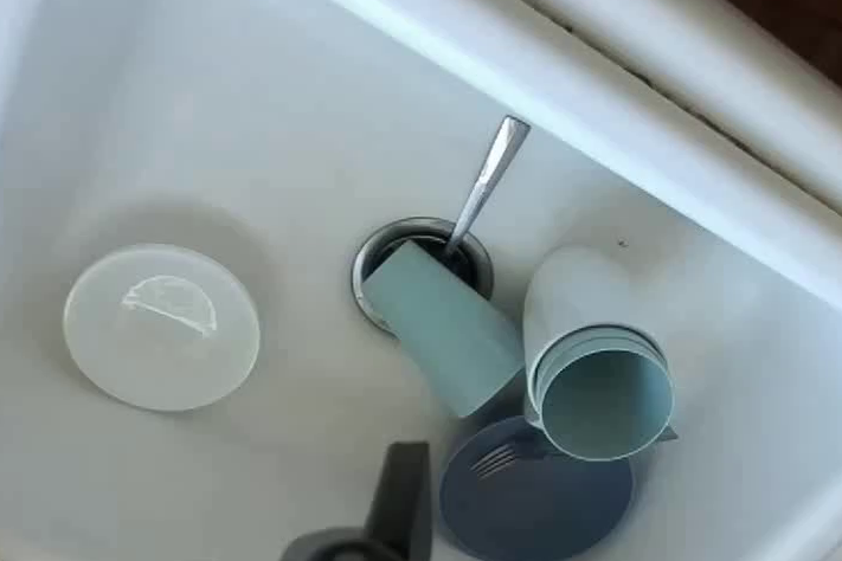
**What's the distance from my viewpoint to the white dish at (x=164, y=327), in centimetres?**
67.0 cm

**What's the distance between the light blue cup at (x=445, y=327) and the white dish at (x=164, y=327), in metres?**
0.219 m

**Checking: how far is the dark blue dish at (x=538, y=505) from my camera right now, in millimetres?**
808 mm

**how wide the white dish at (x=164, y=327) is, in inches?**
5.5 in

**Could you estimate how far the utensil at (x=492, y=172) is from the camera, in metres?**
0.647 m

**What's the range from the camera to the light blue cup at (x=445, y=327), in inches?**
25.9 in

